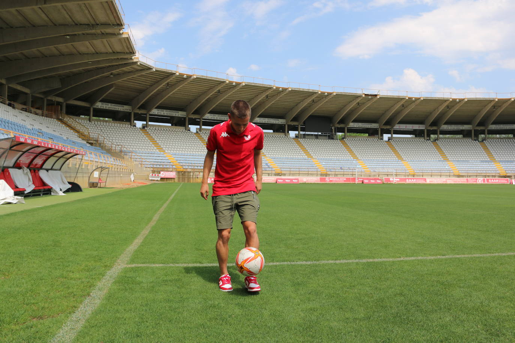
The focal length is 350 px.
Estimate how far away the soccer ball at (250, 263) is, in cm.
341.2
